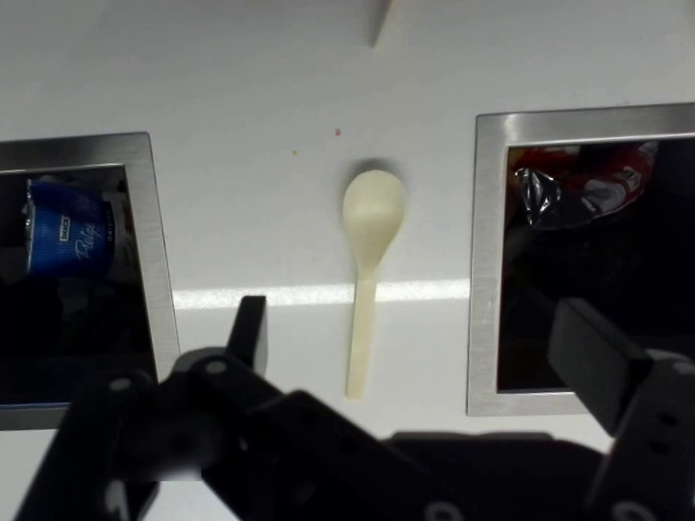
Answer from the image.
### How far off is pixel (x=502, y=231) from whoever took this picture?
31.2 centimeters

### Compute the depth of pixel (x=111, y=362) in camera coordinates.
38.3 centimeters

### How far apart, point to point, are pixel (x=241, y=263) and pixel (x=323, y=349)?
7.4 centimeters

